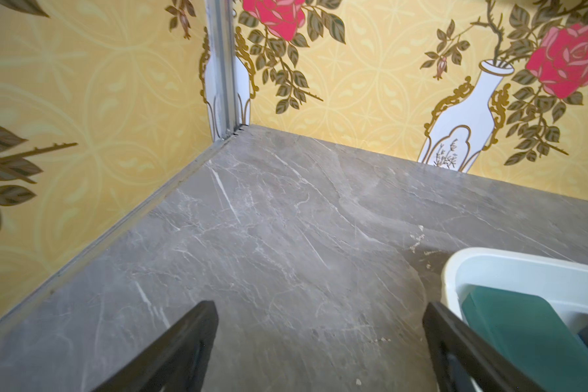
With respect to the gripper tips, the lateral displacement of the green case near (531, 332) is 6.7 inches to the right.
The distance from the fingertips to the box near (510, 261) is 7.9 inches.
The approach depth from the fingertips to the green case near (531, 332) is about 1.8 inches.
